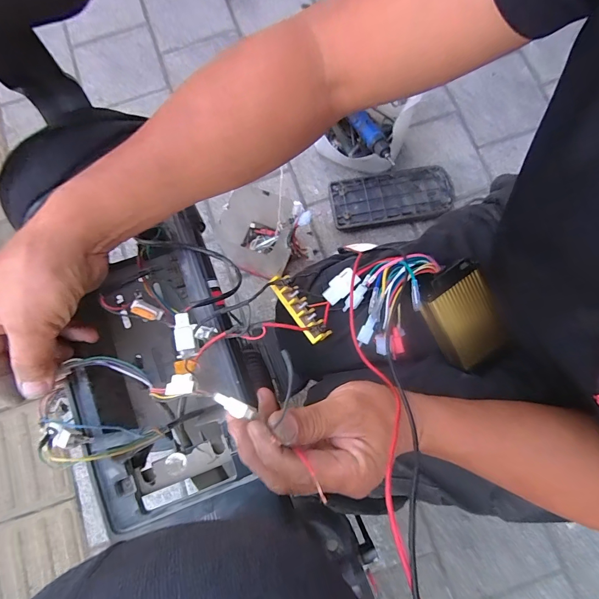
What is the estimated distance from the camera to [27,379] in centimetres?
26.1

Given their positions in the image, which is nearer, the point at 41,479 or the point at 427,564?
the point at 427,564

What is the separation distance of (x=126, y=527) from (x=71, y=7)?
377mm

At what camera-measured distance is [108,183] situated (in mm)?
252

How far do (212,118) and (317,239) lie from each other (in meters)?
0.641

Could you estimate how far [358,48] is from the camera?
248 millimetres

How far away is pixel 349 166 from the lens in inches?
35.44

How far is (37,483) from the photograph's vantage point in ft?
2.656

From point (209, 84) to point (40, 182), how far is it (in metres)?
0.189

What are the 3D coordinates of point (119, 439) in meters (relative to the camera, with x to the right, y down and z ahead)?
(-0.147, 0.114, 0.286)

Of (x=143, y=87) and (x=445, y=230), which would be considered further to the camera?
(x=143, y=87)

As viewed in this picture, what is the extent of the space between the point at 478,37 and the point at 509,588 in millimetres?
907

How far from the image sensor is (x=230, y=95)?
0.826 ft

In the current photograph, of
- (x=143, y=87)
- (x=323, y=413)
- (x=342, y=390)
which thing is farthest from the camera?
(x=143, y=87)

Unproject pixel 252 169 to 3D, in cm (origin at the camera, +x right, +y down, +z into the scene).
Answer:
(-3.8, -10.6, 29.2)

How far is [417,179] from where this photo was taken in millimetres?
891

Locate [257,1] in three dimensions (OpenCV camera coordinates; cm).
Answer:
(-12.5, -90.2, 109.6)

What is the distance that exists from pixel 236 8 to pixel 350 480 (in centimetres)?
132.5

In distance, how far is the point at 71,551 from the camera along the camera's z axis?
0.776 meters

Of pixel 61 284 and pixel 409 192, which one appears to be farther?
pixel 409 192

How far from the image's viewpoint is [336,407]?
0.252 m

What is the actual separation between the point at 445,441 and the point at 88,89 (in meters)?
1.204

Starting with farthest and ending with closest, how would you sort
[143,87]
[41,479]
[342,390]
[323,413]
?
[143,87]
[41,479]
[342,390]
[323,413]
